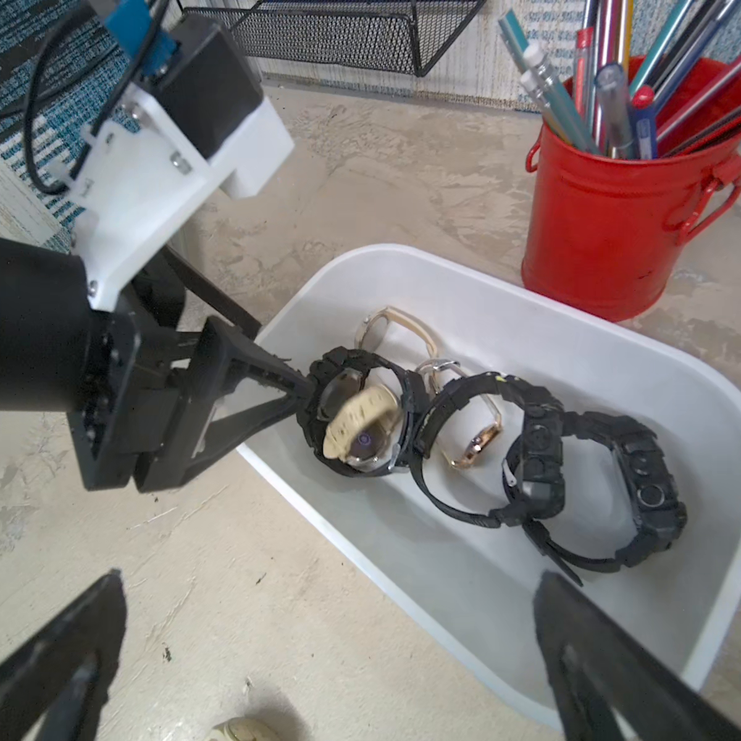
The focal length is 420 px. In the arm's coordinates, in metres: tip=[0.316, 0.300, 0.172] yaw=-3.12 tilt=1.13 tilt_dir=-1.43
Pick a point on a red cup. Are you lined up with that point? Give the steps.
Red cup: pixel (618, 212)
Spot straight below the gripper: (406, 662)
Gap right in the picture ≈ 0.144 m
Gap up in the picture ≈ 0.183 m
Picture right, in the arm's axes = (cos(yaw), sin(yaw)) = (cos(-3.12), sin(-3.12)) = (-1.000, -0.022)
Picture up, in the arm's axes = (-sin(yaw), cos(yaw)) = (0.022, -1.000)
Move = gap right · picture right + gap up · picture up = 0.144 · (-1.000, -0.022) + 0.183 · (0.022, -1.000) = (-0.140, -0.186) m
Target = tip + move = (0.316, 0.300) + (-0.140, -0.186) = (0.176, 0.114) m
Length of the move = √((-0.140)² + (-0.186)²) = 0.233 m
Lined up (within 0.02 m)? 0.233 ≥ 0.02, so no
